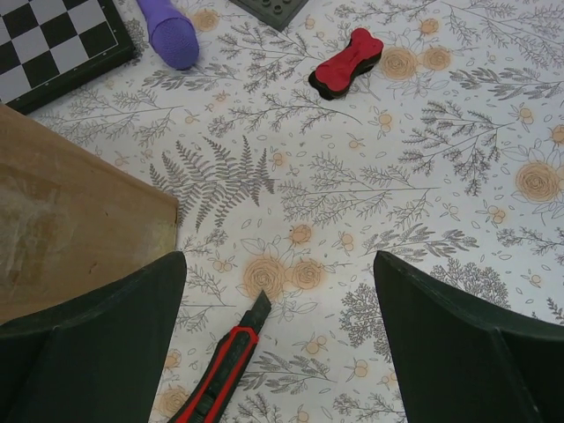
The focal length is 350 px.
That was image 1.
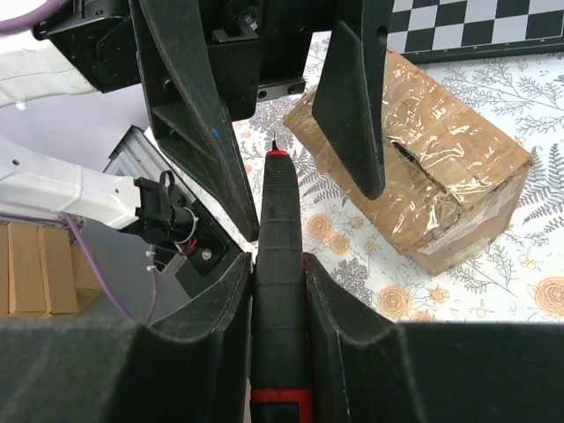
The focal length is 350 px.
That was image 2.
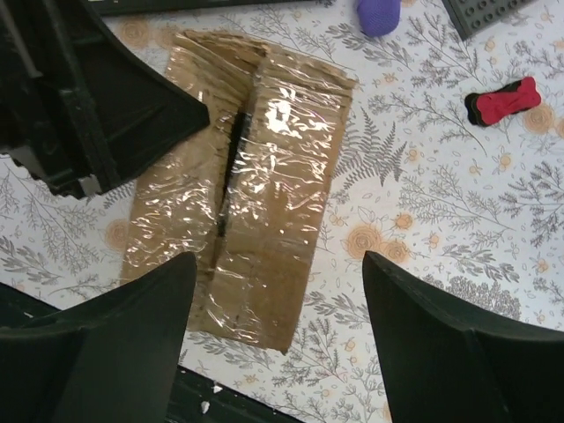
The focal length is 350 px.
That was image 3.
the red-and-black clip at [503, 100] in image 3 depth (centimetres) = 39.8
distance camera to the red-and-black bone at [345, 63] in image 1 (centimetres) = 34.6
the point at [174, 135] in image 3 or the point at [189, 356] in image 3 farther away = point at [189, 356] in image 3
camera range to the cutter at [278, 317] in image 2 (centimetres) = 10.5
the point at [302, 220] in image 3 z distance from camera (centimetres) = 19.5
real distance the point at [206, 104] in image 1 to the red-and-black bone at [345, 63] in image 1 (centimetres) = 15.2
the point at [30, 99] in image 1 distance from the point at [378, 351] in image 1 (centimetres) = 44.3
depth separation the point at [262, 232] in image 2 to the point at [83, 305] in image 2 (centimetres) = 52.3
